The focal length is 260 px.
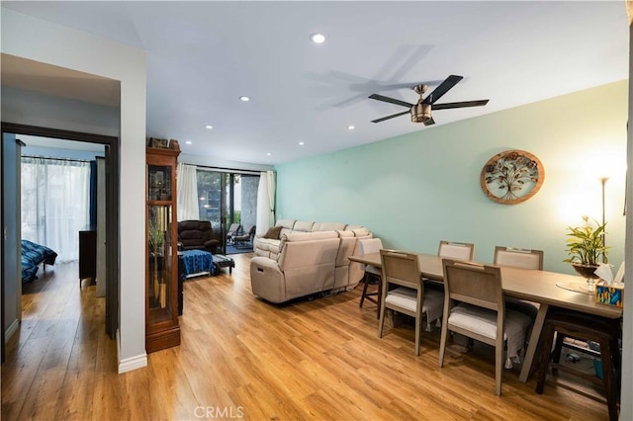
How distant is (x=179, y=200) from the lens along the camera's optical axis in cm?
675

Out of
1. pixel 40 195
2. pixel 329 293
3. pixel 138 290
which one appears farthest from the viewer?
pixel 40 195

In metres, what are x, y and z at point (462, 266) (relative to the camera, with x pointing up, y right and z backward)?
(-0.46, 1.20, -2.15)

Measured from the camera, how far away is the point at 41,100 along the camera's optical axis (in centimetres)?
238

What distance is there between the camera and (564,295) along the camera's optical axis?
1892 millimetres

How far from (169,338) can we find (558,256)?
14.4ft

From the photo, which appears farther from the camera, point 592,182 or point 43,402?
point 592,182

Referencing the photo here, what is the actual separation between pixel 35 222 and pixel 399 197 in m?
7.47

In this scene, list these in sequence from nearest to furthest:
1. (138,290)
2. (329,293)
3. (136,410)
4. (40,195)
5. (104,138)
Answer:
(136,410), (138,290), (104,138), (329,293), (40,195)

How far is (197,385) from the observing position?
2.02 meters

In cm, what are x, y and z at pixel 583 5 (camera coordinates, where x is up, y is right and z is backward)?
(134, 174, -171)

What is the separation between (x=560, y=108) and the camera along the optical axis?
310 centimetres

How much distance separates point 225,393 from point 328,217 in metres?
4.77

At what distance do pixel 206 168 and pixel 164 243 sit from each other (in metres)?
4.87

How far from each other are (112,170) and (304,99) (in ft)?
7.35

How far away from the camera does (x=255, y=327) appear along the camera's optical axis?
3.00 m

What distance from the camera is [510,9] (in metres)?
1.74

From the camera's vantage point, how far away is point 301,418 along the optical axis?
172 cm

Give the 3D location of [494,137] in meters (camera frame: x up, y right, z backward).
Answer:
(1.01, 2.46, -3.63)

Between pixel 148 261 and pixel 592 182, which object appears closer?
pixel 148 261

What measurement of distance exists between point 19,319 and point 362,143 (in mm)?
5650

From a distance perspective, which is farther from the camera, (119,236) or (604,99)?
(604,99)

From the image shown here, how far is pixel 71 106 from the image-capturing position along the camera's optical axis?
8.23 feet
